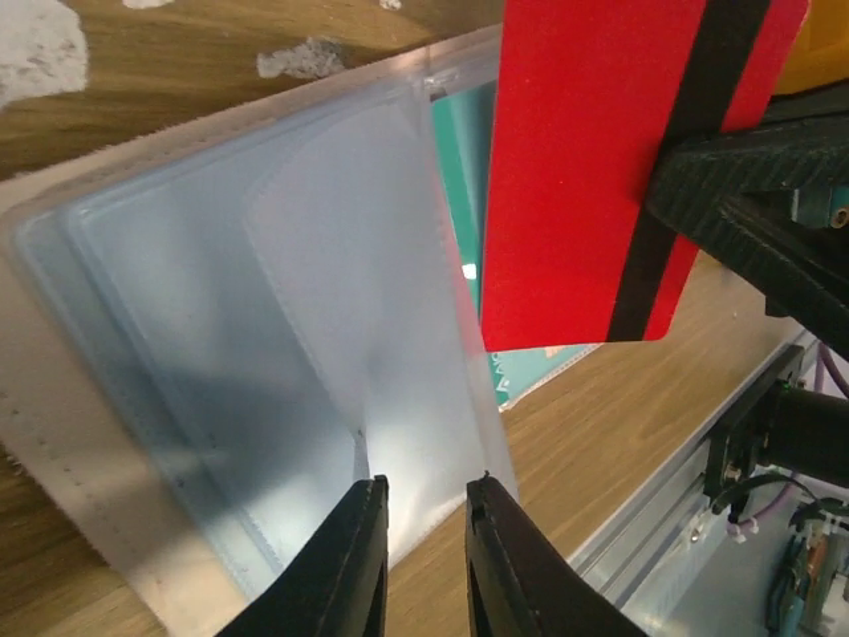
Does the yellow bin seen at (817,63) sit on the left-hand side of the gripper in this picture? no
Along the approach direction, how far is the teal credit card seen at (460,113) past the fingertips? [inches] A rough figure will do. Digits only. 2
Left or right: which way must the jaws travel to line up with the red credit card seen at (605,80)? right
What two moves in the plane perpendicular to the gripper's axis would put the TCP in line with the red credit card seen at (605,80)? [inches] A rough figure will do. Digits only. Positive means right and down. 1, -3
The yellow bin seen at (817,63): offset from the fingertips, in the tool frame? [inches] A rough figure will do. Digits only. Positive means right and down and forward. 6, -3, 6
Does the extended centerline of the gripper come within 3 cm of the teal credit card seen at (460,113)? no
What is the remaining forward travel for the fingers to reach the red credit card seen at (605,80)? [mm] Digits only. 43
